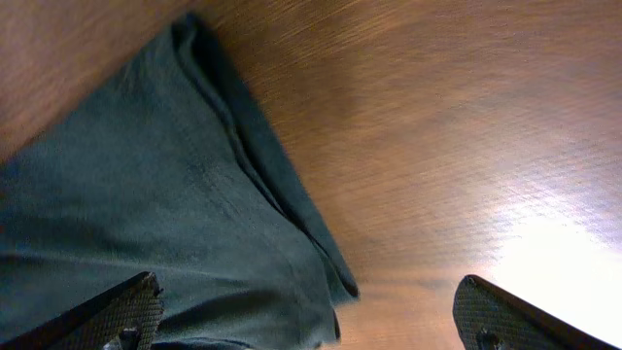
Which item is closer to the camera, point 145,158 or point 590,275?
point 590,275

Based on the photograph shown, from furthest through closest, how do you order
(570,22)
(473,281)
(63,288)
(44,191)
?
(63,288) > (44,191) > (570,22) > (473,281)

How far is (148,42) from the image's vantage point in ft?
0.53

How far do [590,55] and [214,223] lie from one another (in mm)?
192

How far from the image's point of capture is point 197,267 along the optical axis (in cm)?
20.5

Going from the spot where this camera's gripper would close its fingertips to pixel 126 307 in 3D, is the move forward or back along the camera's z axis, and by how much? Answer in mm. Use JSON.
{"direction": "back", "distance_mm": 18}

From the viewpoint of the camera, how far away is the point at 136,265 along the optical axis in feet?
0.72

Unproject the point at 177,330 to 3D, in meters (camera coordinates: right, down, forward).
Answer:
(-0.095, 0.114, 0.228)

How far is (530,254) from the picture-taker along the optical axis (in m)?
0.15

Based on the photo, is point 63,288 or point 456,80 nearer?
point 456,80

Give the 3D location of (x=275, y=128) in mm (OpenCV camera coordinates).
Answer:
(-16, -23, 159)

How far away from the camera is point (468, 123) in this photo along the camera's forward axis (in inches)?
5.36

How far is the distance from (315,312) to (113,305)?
141mm

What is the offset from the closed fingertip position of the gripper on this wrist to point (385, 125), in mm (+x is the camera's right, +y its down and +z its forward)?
(36, -57, 50)

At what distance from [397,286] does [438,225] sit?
0.04m

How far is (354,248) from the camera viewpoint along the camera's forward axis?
0.17m

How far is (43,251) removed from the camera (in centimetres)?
23.6

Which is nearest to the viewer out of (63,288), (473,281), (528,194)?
(473,281)

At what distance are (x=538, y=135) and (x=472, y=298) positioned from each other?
8.5cm

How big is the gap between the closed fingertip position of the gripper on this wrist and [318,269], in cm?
8.9

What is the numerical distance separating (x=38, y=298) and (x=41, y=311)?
0.046 ft

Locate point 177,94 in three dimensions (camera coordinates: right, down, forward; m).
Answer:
(-0.069, -0.041, 0.165)

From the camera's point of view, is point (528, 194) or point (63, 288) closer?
point (528, 194)

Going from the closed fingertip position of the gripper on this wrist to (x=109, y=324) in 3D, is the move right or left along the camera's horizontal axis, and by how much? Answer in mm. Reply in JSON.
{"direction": "left", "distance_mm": 45}

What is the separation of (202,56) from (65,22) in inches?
3.31

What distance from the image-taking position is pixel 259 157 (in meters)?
0.17

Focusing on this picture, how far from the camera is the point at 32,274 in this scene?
0.25 meters
